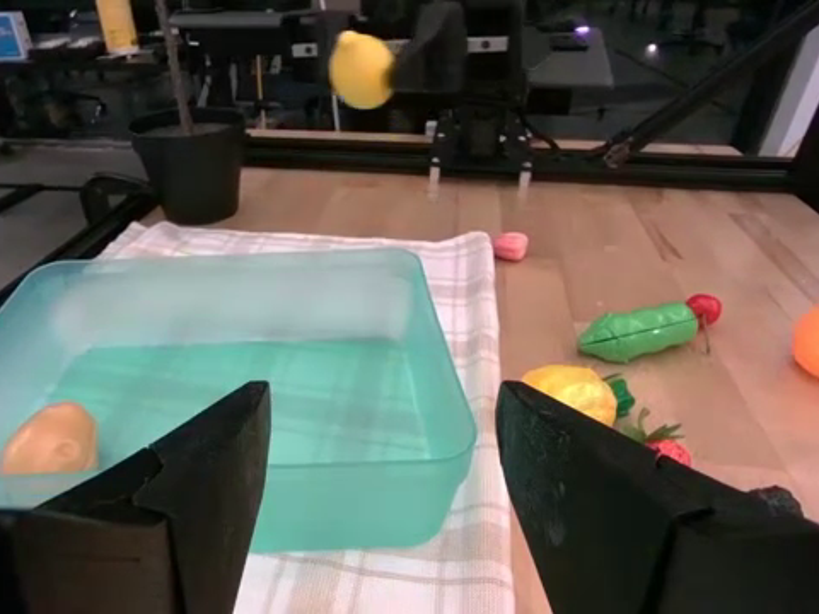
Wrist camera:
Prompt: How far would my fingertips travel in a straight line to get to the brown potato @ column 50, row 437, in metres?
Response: 0.222

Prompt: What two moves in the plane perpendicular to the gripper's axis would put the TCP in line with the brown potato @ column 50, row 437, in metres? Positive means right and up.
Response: [-0.150, -0.094]

